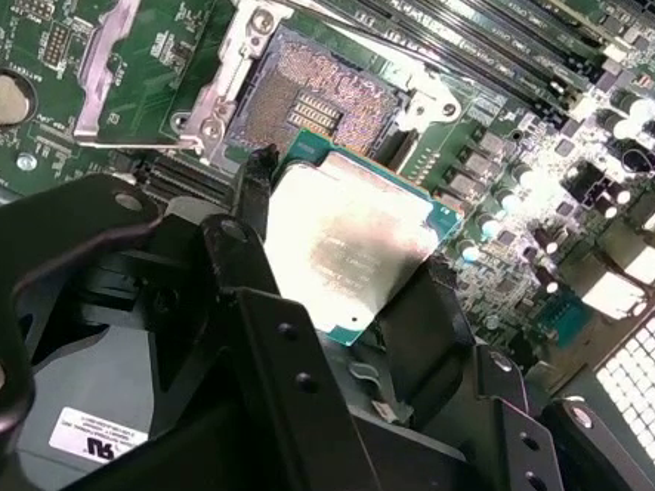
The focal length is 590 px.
| measured distance point <404, 87> to the cpu cover at <213, 86> (m) | 0.075 |
| shallower of point <355, 324> and point <493, 48> | point <355, 324> |
| depth at the cpu cover at <213, 86> (m) | 0.223 |
| measured depth of point <404, 87> (m) | 0.238 |
| depth of point <540, 360> (m) | 0.282 |
| which farther point <408, 206> or point <56, 102> | point <56, 102> |
| point <463, 225> depth (from camera) (m) | 0.271 |
